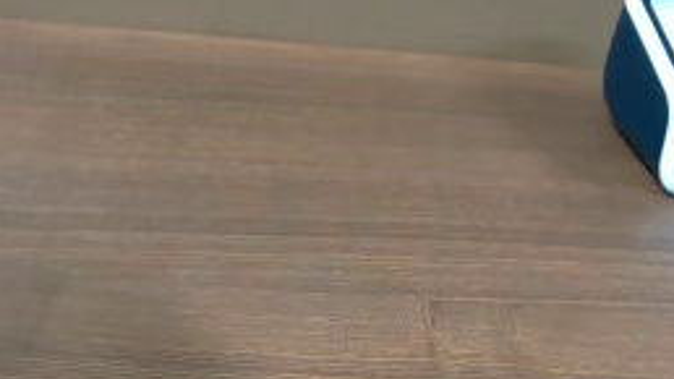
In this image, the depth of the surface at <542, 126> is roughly 552 millimeters.
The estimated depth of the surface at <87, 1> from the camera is 607 millimeters.
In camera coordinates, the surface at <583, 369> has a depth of 368 millimeters.
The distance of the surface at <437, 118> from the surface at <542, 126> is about 69 millimeters.
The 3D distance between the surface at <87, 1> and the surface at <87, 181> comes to 211 millimeters.
